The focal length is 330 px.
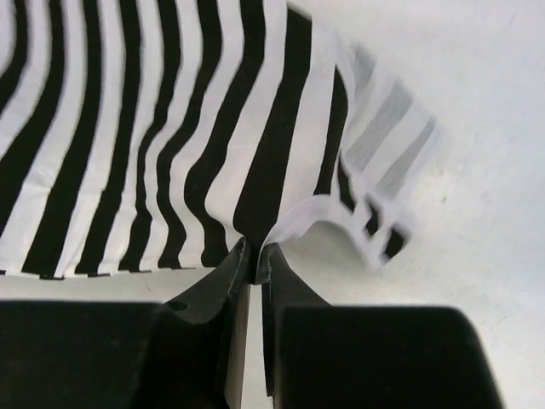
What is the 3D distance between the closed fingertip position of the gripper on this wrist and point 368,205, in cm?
15.9

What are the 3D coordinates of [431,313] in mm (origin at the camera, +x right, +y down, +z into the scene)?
(16, 10, 33)

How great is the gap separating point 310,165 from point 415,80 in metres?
0.113

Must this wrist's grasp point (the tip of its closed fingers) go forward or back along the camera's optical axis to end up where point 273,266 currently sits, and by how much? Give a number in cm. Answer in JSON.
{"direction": "back", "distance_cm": 4.1}

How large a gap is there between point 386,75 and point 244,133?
130mm

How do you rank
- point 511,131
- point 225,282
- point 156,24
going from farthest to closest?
point 156,24 → point 511,131 → point 225,282

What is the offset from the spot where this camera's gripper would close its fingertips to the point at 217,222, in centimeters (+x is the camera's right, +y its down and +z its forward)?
(-4.2, -0.5, 14.5)

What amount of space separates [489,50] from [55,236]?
428 mm

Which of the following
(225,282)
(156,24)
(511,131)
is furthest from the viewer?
(156,24)

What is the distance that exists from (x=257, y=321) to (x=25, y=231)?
0.249 metres

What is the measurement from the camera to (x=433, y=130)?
27.6cm

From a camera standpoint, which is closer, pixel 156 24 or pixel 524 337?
pixel 524 337

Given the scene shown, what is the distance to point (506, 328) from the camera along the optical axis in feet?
0.889

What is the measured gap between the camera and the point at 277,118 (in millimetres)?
289

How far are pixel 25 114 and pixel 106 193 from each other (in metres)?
0.117

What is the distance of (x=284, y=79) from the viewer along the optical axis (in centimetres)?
29.2

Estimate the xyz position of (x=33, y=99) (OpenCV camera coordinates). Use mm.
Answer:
(-242, -112, 334)

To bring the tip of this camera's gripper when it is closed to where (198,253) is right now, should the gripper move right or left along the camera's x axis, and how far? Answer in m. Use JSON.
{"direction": "left", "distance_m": 0.060}

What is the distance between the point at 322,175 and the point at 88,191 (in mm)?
233

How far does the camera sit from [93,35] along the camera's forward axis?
0.323 meters

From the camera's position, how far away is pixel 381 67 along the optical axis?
0.281 m

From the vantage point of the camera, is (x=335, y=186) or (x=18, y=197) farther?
(x=18, y=197)

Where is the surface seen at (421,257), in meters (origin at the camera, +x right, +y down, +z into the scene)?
(0.126, 0.041, 0.281)

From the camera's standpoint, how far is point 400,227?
283 millimetres

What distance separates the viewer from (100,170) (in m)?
0.330

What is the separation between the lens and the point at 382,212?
28.2cm

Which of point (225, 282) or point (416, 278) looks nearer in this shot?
point (225, 282)
